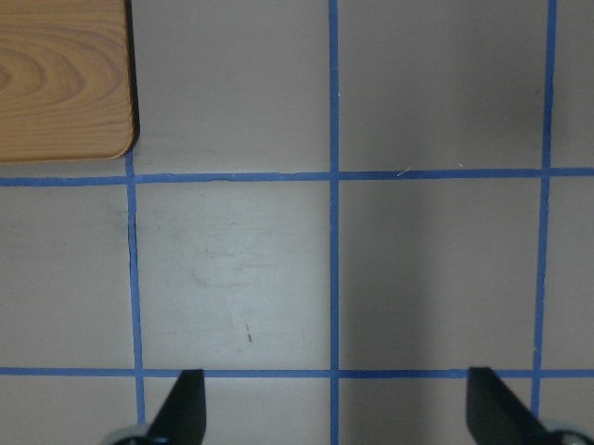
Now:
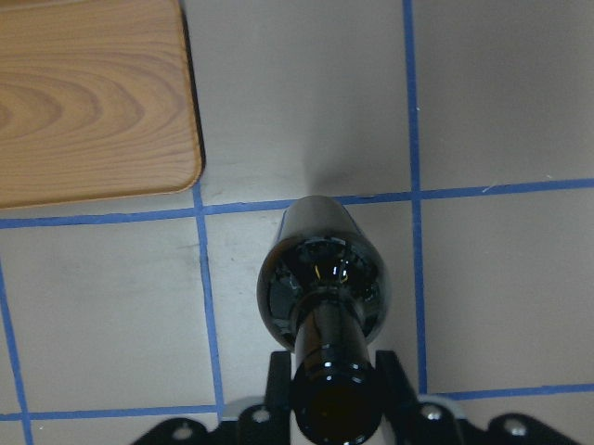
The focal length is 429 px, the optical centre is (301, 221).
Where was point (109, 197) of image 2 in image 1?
[47, 161]
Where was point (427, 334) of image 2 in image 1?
[341, 311]
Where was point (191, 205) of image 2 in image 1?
[123, 173]
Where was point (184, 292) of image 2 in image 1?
[111, 256]
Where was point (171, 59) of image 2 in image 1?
[113, 36]
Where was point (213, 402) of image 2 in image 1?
[132, 366]
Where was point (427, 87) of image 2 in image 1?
[347, 75]
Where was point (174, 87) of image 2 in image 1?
[115, 62]
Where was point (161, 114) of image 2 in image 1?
[101, 86]
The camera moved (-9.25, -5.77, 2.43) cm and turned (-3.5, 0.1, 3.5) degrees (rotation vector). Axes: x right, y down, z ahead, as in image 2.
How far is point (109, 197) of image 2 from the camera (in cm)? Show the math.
Match in image 1: (47, 161)
Lens distortion: small
Corrected for the turn = (47, 161) rotated by (3.5, -0.1, -3.5) degrees = (40, 150)
Shift in x = 40 - 109 = -69 px
Pixels from centre = 40 - 301 = -261 px
Depth = (focal length * move right - pixels from centre * move ahead) / shift = (429 * (-9.25) - (-261) * 2.43) / (-69) = (-3968.25 - (-634.23)) / (-69) = -3334.02 / (-69) = 48.3 cm
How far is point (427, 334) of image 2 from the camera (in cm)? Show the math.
Match in image 1: (341, 311)
Lens distortion: small
Corrected for the turn = (341, 311) rotated by (3.5, -0.1, -3.5) degrees = (344, 281)
Shift in x = 344 - 427 = -83 px
Pixels from centre = 344 - 301 = 43 px
Depth = (focal length * move right - pixels from centre * move ahead) / shift = (429 * (-9.25) - 43 * 2.43) / (-83) = (-3968.25 - 104.49) / (-83) = -4072.74 / (-83) = 49.1 cm
